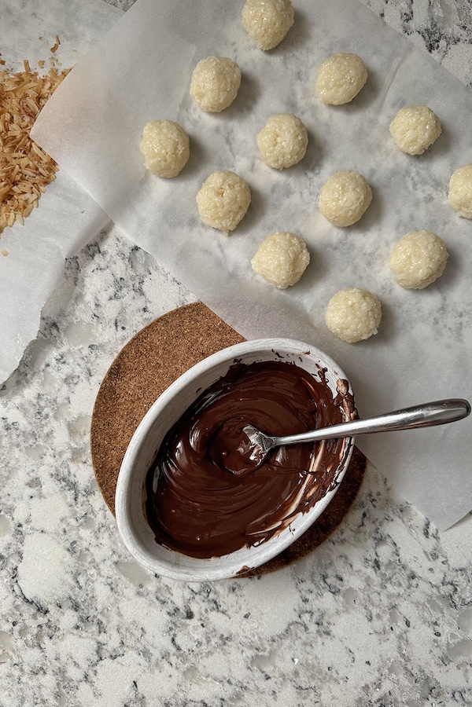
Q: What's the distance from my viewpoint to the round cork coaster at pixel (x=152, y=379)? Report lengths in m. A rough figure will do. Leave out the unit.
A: 0.55
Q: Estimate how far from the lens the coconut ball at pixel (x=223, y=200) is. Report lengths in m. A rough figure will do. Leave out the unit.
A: 0.54
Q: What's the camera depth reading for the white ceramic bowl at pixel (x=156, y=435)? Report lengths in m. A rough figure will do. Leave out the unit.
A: 0.51
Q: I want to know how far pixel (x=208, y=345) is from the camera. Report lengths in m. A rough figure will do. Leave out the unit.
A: 0.56
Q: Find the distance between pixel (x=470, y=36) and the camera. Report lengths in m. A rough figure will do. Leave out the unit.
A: 0.57
